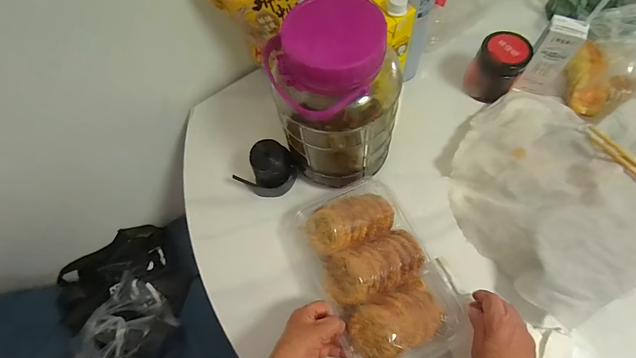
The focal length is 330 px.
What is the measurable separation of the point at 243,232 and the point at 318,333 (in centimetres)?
22.6

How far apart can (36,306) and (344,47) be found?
2.702ft

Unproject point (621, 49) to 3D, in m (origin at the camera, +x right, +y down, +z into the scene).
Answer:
(0.483, -0.205, 0.512)

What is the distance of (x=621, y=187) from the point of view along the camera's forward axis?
44.5cm

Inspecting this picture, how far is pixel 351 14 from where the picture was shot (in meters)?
0.361

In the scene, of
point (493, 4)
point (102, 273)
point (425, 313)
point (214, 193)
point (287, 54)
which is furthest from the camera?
point (102, 273)

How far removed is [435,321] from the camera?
41.2cm

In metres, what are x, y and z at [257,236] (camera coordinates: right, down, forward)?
(-0.101, 0.096, 0.553)

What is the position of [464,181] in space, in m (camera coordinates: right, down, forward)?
(0.244, 0.005, 0.540)

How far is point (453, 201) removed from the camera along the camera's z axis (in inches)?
21.22

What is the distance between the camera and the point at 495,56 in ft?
1.800

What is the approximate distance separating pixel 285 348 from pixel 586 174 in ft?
1.584

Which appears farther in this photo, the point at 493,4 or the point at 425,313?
the point at 493,4

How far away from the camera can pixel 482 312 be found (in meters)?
0.388

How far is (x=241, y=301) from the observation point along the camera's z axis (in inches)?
19.97

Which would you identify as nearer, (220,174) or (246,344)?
(246,344)

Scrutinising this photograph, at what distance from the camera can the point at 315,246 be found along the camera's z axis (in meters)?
0.499

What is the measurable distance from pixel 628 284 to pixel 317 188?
0.447 m

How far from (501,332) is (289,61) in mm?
383

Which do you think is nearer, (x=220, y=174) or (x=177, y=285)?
(x=220, y=174)

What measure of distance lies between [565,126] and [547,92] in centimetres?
12.3

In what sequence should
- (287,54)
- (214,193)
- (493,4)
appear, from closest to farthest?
(287,54), (214,193), (493,4)

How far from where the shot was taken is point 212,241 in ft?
1.824
